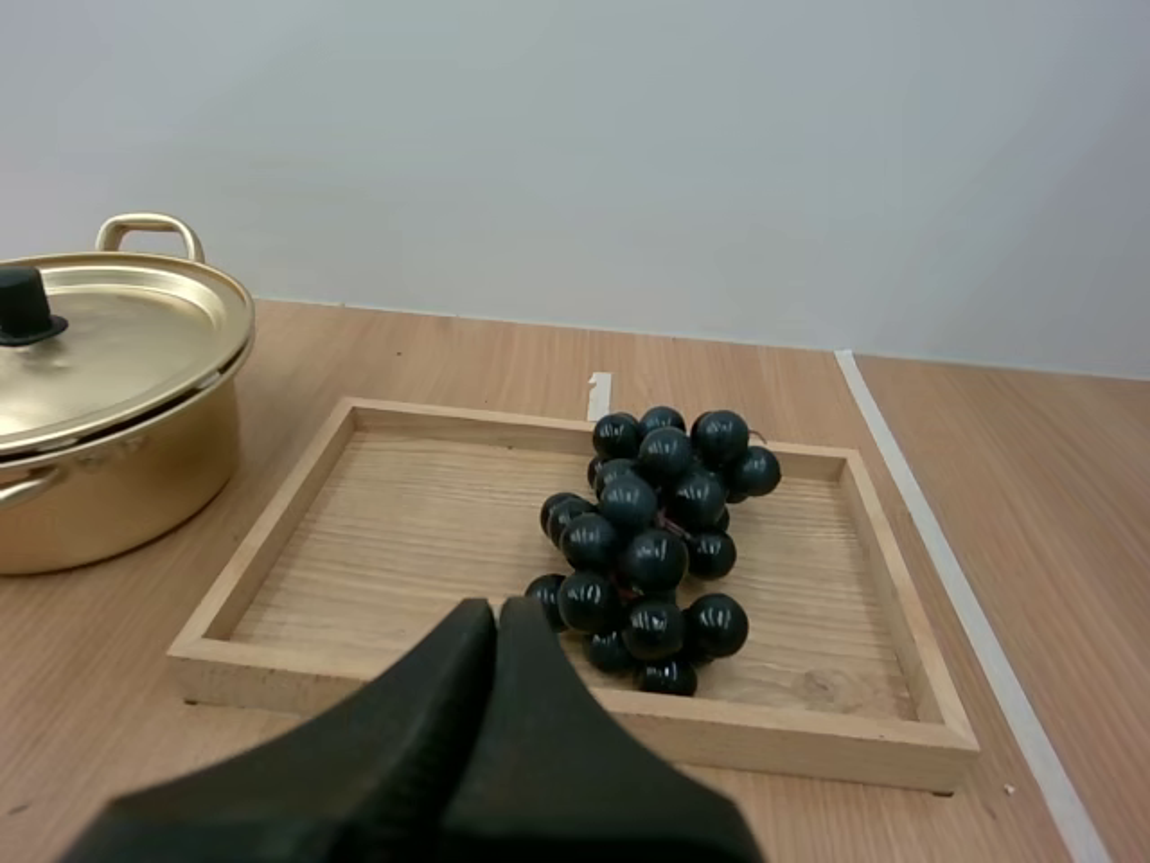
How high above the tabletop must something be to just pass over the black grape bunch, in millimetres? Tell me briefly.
It reaches 64 mm.
